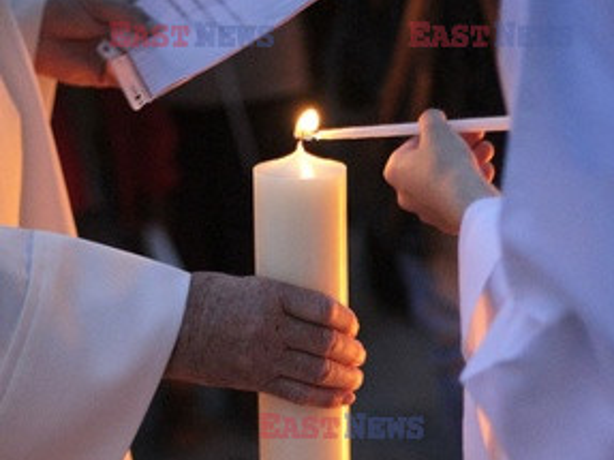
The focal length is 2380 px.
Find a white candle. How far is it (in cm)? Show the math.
Position in the image: (407, 129)
Edge pixels: (304, 135), (510, 123)
Span in pixels = sqrt((510 - 304)**2 + (135 - 123)**2) = 206 px
True span ~ 13.5 cm
Depth = focal length * true span / span in pixels = 2380 * 13.5 / 206 = 156.0 cm
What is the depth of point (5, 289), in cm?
162.8
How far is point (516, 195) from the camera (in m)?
1.414
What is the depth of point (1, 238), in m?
1.643
